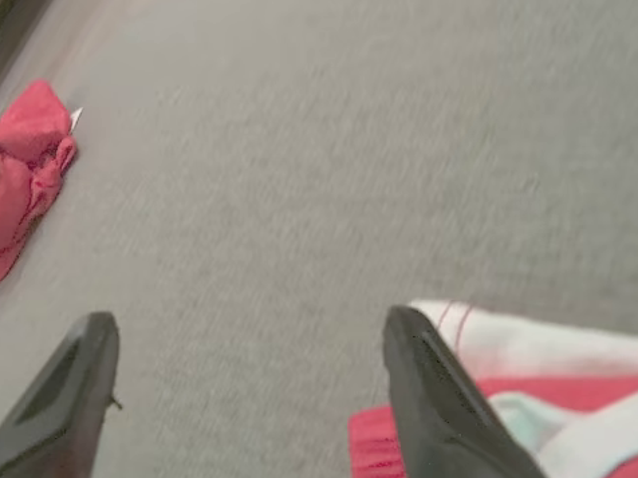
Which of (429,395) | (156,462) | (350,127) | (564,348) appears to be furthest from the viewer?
(350,127)

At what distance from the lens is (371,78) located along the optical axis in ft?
0.95

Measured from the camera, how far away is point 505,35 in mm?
256

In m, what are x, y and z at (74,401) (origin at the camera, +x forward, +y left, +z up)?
(0.084, 0.033, -0.022)

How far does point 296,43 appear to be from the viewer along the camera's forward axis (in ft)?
1.13

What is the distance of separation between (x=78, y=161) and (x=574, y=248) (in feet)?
1.11

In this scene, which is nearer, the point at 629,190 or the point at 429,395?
the point at 429,395

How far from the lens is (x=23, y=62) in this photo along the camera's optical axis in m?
1.83

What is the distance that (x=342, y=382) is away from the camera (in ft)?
0.71

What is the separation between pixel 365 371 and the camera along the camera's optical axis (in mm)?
212

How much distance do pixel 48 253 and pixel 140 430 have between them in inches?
6.75

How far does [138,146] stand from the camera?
1.278 ft

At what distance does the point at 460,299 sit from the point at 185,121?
0.22 m

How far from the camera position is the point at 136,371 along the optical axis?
0.28 metres

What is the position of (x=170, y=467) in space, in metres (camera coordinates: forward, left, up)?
(0.243, 0.056, -0.088)

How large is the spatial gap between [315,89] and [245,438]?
163mm

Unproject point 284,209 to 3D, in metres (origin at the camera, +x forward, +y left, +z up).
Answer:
(0.276, 0.015, 0.012)

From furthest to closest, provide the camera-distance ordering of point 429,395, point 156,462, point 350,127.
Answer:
point 350,127, point 156,462, point 429,395

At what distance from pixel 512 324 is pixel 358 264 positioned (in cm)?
7.3

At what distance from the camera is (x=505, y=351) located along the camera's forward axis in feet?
0.55

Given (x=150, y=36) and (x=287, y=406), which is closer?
(x=287, y=406)

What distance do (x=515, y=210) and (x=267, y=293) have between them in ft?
0.32

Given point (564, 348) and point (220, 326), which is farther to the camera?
point (220, 326)
